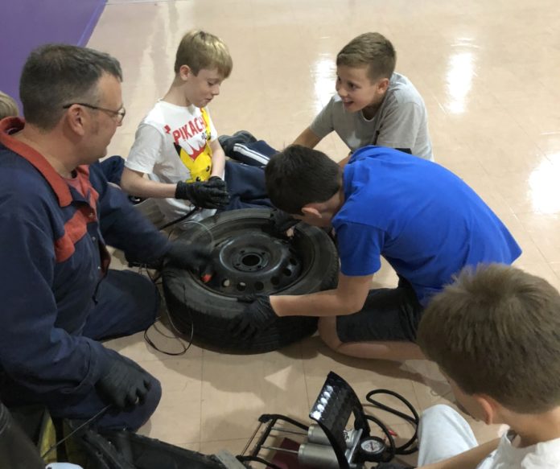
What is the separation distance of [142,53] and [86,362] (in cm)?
365

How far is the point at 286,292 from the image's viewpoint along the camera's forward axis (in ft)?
7.05

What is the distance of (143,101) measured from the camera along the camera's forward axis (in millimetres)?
4000

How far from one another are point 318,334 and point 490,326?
130 cm

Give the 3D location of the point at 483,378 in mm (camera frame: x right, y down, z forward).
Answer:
(393, 279, 1028)

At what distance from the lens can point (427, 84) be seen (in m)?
4.01

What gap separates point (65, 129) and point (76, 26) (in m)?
3.60

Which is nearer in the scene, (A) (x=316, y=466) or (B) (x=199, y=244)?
(A) (x=316, y=466)

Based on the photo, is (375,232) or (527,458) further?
(375,232)

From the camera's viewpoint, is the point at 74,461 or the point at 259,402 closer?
the point at 74,461

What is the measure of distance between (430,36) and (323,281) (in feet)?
11.1

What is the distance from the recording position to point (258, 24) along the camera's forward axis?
5.08 m

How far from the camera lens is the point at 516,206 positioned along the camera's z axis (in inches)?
110

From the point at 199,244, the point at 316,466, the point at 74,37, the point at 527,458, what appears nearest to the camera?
the point at 527,458

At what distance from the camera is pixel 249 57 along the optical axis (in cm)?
453

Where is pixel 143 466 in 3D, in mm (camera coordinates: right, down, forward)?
(-428, 729, 1667)

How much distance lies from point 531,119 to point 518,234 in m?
1.26

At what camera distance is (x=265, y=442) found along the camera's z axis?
1.88 meters

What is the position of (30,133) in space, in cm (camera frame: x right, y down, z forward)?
(-74, -30, 158)

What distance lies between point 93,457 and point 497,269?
1.30 metres

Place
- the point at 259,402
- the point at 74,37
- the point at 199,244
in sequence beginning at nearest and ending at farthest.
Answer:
the point at 259,402 → the point at 199,244 → the point at 74,37

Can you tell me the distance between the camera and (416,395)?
6.59 ft

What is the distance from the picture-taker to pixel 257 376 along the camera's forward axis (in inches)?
82.9
